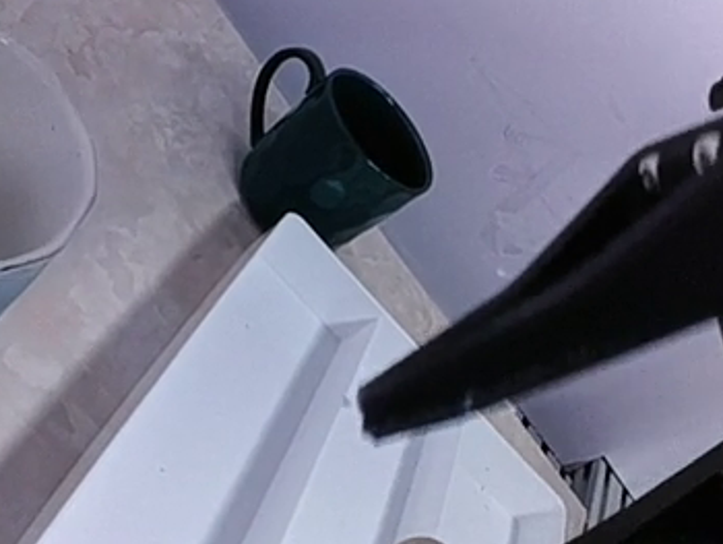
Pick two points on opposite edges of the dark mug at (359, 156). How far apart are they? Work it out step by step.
Actual size ≈ 11.8 cm
Edges: (250, 130), (430, 174)
Size in pixels = √((430 - 250)² + (174 - 130)²) = 185 px
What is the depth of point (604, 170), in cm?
56.3
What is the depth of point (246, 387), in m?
0.347
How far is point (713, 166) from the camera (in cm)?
8.4
